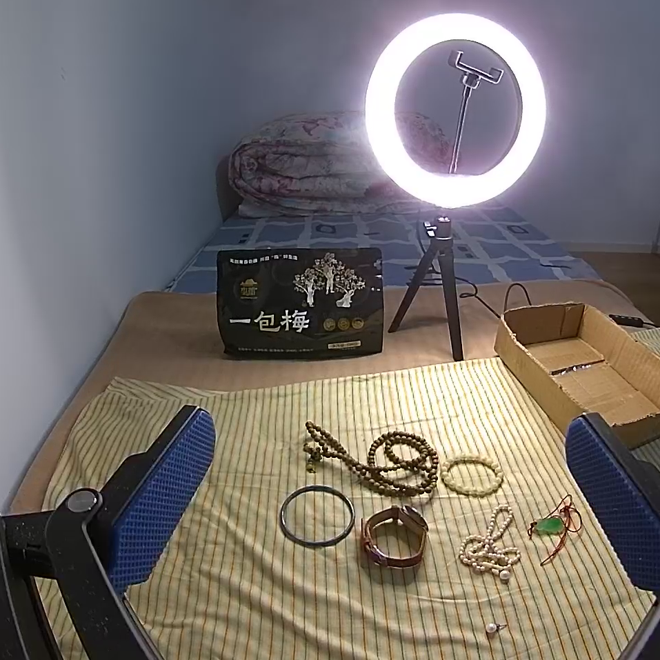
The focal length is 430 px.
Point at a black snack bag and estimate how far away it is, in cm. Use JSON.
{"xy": [302, 305], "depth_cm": 57.9}
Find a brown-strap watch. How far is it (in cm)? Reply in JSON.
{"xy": [395, 536], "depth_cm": 33.6}
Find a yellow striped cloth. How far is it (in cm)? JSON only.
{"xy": [247, 616], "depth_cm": 25.1}
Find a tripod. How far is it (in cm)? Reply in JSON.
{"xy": [445, 273], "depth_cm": 59.6}
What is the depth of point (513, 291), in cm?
81.4
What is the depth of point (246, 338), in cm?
57.0
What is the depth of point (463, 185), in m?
0.553
